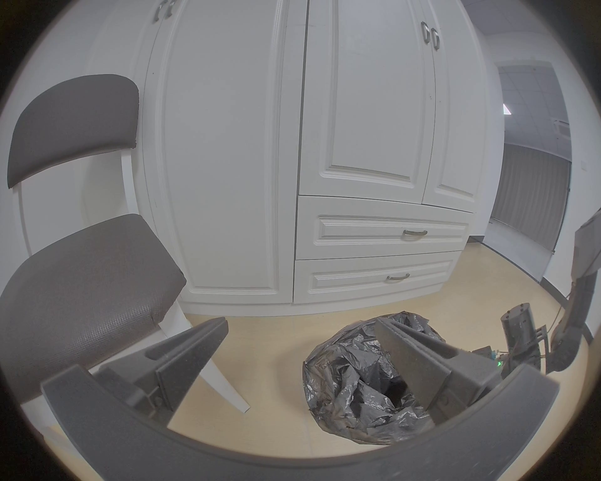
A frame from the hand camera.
Q1. Give an estimate of the distance between the spot at pixel (260, 150) and the spot at pixel (445, 296). (in cm) Return JSON.
A1. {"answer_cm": 104}

Q2. What's the distance from my viewpoint to the spot at pixel (151, 252) (cm)? Return JSON.
A2. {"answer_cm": 14}

Q3. Determine whether the spot at pixel (216, 281) is located at a distance greater than 30 centimetres from the camera. Return JSON.
A3. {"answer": true}

Q4. depth from camera for the spot at pixel (260, 150)
(in cm) Return JSON.
A4. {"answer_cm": 33}

Q5. depth of the spot at pixel (370, 131)
(in cm) Return JSON.
A5. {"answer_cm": 33}

Q6. Between the spot at pixel (158, 320) and the spot at pixel (445, 296), which is at greater depth? Return JSON.
A6. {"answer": "spot at pixel (445, 296)"}

